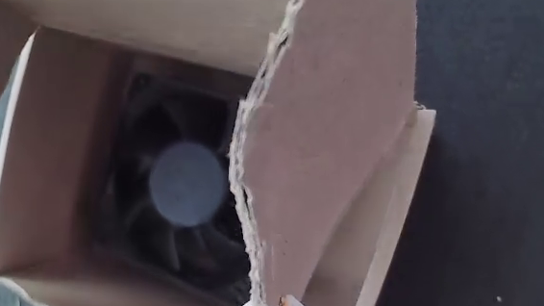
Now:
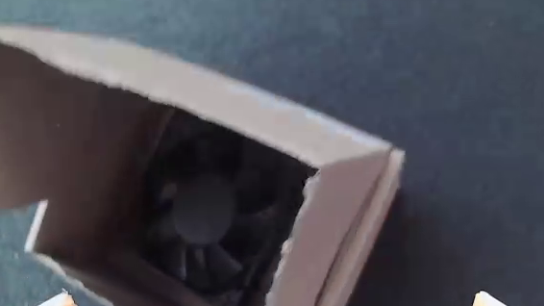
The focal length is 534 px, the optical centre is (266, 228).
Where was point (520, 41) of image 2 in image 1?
out of view
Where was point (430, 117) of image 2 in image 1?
[460, 53]
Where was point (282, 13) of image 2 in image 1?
out of view
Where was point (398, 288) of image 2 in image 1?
[440, 269]
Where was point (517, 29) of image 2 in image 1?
out of view
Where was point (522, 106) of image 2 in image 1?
out of view
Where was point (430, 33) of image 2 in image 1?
out of view
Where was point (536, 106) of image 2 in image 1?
out of view
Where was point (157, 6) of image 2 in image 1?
out of view
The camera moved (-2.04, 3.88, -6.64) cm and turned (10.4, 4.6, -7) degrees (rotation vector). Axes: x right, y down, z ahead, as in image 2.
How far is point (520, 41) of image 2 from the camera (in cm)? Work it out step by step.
In image 1: out of view, so can't triangulate
Depth by eye ≈ 30.1 cm
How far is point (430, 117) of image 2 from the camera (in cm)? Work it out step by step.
In image 1: (460, 53)
Lens distortion: too large to triangulate
Depth by eye ≈ 31.5 cm
